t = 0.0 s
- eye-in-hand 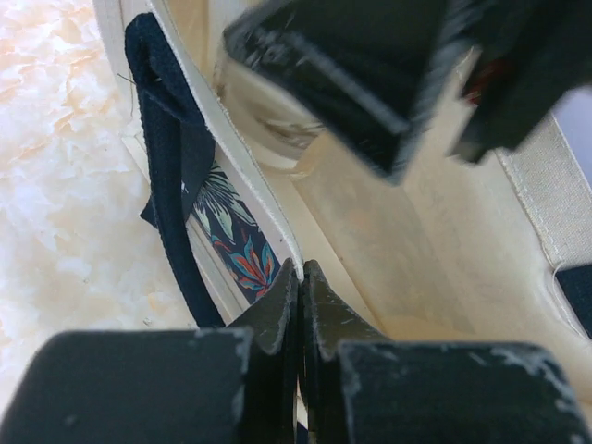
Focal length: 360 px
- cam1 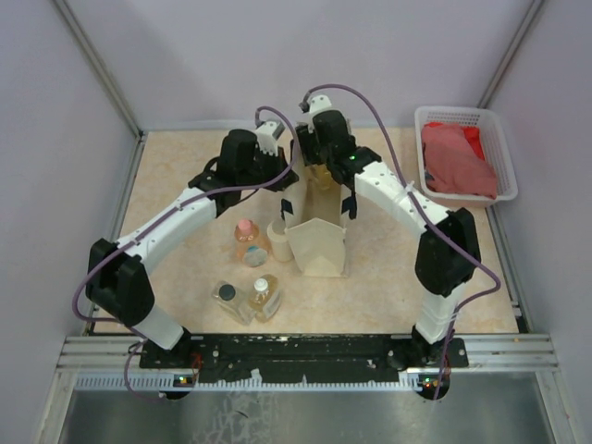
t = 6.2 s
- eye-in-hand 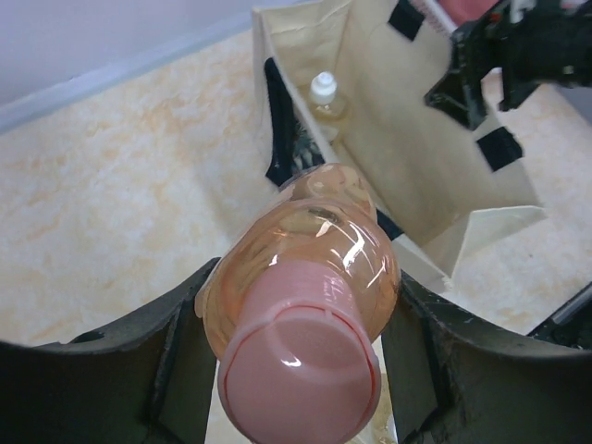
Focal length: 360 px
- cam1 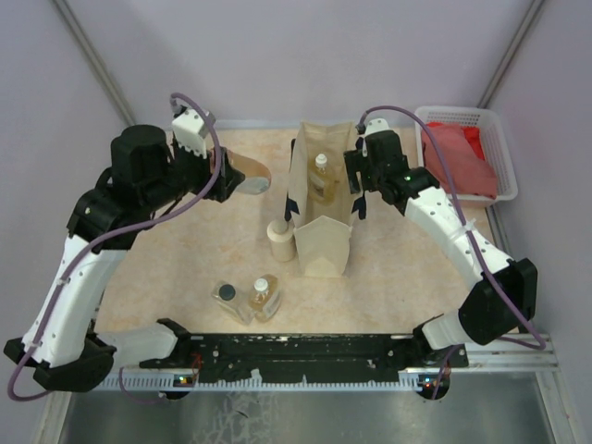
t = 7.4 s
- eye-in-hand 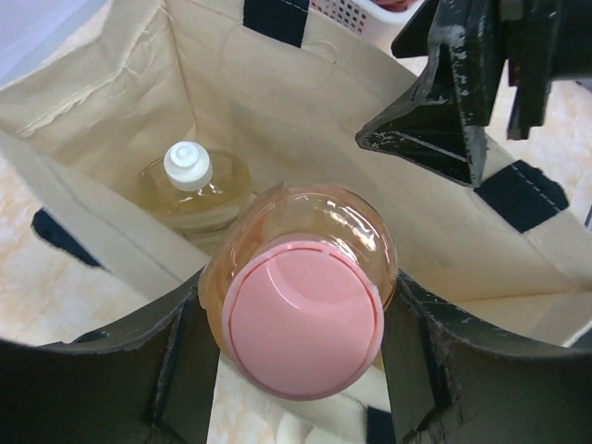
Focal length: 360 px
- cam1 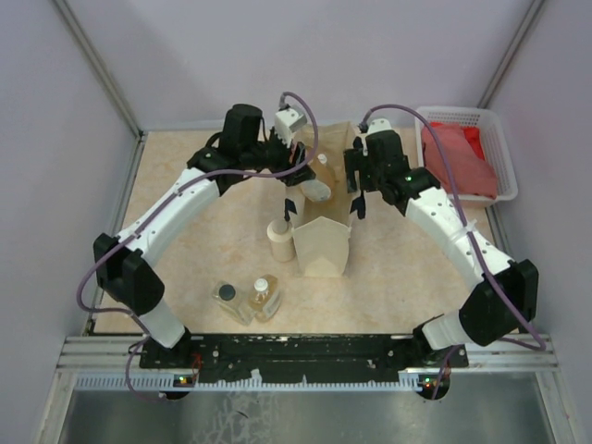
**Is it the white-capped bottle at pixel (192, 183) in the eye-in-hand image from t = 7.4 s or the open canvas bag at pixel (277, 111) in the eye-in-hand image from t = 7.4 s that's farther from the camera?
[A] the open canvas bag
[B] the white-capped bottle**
[A]

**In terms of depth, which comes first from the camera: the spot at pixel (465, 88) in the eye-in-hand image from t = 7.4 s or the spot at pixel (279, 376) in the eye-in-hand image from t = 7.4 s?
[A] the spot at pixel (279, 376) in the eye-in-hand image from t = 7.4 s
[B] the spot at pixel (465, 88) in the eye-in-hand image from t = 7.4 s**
[A]

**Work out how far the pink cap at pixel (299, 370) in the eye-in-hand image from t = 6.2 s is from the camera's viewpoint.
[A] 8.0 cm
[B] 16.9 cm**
[A]

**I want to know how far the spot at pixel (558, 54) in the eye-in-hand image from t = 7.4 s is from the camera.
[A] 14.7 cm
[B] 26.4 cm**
[A]

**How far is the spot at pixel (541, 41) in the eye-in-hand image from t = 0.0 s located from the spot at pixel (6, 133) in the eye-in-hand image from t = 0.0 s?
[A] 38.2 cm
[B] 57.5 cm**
[A]

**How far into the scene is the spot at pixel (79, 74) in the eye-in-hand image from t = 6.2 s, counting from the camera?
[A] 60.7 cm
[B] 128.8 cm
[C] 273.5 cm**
[A]

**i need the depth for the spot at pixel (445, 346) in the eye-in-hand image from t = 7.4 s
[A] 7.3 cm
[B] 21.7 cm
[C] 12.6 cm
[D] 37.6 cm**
[A]

